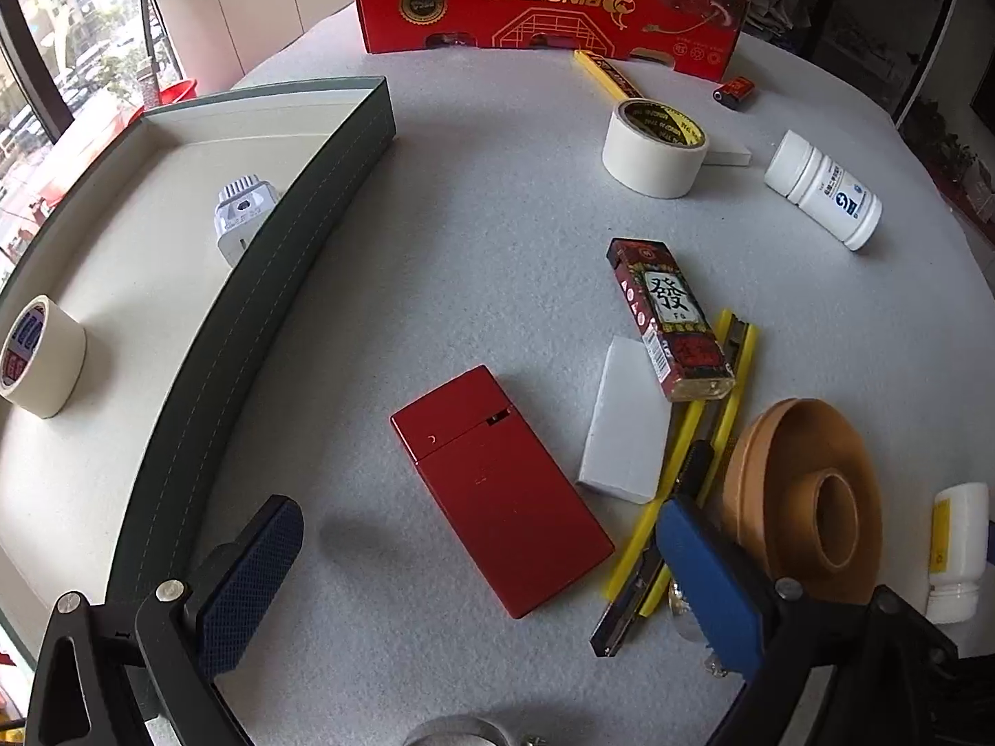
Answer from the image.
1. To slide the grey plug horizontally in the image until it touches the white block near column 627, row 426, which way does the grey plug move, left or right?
right
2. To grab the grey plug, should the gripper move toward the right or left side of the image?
left
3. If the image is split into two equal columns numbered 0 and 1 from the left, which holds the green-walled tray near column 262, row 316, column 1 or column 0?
column 0
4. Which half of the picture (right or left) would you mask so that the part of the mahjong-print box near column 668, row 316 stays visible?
left
